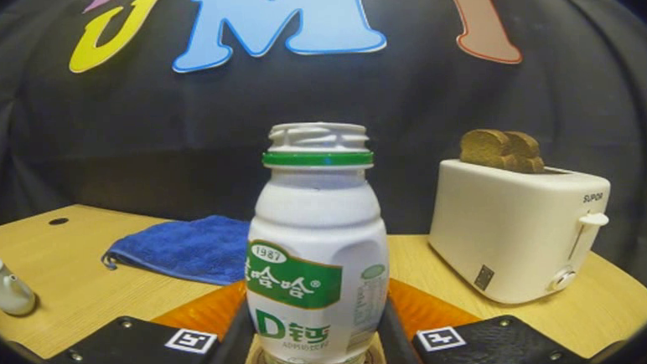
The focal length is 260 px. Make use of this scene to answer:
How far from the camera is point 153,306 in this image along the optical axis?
178 mm

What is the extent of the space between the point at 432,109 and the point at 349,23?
192 mm

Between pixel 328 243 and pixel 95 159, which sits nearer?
pixel 328 243

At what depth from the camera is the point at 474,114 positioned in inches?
13.13

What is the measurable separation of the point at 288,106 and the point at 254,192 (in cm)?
16.1

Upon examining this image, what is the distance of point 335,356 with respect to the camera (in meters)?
0.093

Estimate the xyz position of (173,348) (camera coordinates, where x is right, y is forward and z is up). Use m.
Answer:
(-0.048, 0.052, -0.062)

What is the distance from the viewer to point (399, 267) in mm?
302

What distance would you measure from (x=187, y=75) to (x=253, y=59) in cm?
12.1

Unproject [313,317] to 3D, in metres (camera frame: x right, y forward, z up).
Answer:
(-0.003, 0.084, -0.059)

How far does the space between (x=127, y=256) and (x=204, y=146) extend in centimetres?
23.3

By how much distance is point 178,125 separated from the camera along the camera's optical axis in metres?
0.371

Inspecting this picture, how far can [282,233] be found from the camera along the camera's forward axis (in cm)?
8.4

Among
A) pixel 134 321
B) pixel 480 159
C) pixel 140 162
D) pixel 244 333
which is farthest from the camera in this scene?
pixel 140 162

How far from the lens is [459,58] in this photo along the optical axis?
0.306m

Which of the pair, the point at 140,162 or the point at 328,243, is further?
the point at 140,162

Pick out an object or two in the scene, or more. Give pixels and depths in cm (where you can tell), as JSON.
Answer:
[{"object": "white water bottle", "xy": [318, 259]}, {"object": "teapot", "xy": [2, 284]}, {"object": "white toaster", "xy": [515, 226]}, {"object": "folded blue towel", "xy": [179, 247], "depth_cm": 26.9}]

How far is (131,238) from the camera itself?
0.845 ft
